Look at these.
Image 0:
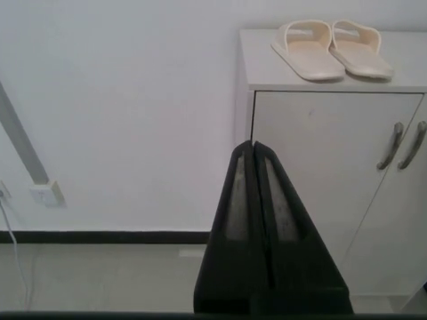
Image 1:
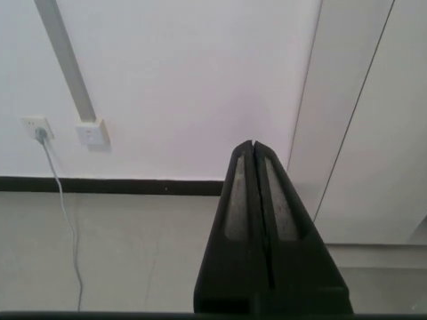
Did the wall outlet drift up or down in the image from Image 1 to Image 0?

down

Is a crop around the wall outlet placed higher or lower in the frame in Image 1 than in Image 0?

higher

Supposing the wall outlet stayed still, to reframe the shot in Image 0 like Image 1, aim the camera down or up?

down

